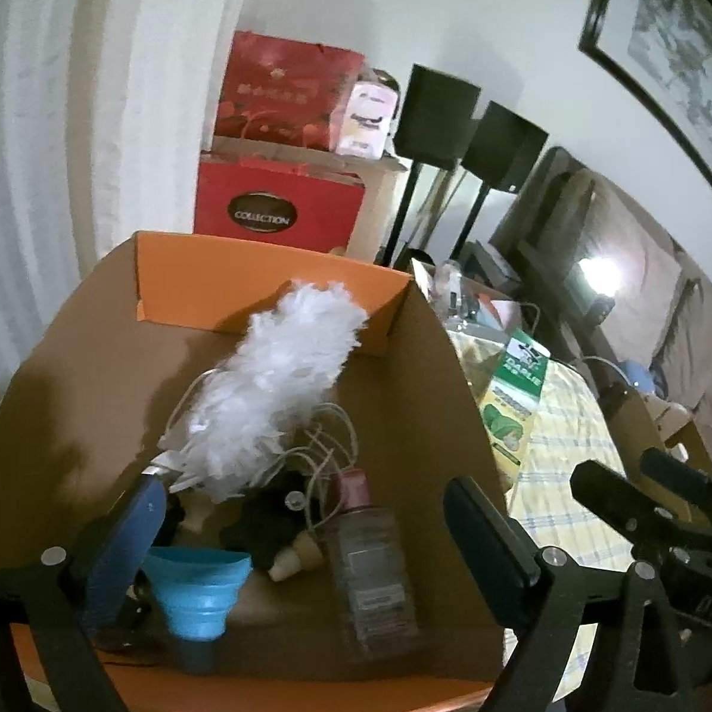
farther target (the green darlie toothpaste carton located at (513, 394), the fluffy white duster located at (291, 356)):
The green darlie toothpaste carton.
the fluffy white duster located at (291, 356) width, estimated:
2.6 in.
the blue collapsible funnel located at (195, 584) distance to camera:
5.8 in.
